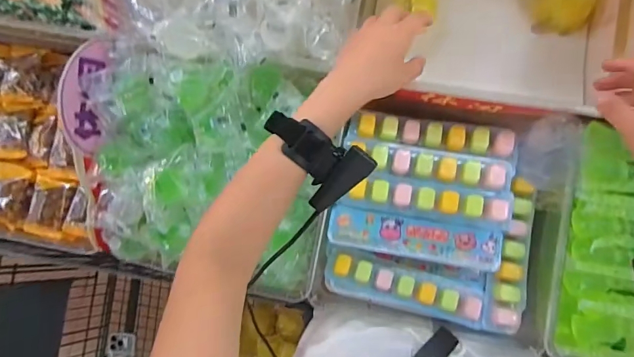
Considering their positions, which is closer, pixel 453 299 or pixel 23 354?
pixel 453 299

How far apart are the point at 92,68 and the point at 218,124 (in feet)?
0.576

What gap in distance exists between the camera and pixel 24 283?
0.786 m

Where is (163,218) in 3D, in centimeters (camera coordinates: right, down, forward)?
(-19.3, 5.1, 50.9)

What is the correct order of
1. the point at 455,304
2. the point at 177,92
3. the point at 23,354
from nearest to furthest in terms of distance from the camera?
1. the point at 177,92
2. the point at 455,304
3. the point at 23,354

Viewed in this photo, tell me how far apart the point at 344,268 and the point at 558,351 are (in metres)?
0.274

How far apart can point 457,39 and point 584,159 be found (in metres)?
0.224

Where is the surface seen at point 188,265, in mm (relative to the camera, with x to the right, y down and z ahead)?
(-102, 69, 322)

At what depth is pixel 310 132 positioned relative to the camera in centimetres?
34.4

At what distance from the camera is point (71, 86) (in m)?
0.470

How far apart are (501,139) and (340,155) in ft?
0.893

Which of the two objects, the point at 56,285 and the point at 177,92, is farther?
the point at 56,285

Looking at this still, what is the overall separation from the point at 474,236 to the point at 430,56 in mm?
252

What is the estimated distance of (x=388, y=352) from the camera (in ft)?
1.456

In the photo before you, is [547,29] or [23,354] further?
[23,354]

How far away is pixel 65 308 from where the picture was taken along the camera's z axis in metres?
0.859

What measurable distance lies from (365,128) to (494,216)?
201 mm

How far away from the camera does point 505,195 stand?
1.728ft

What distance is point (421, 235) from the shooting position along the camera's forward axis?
0.534m

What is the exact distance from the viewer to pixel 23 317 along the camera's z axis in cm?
79.3

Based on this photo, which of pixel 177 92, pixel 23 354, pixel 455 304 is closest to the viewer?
pixel 177 92

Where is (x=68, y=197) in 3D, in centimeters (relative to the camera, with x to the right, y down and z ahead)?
(-37.5, 2.9, 60.8)

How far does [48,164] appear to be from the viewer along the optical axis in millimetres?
605
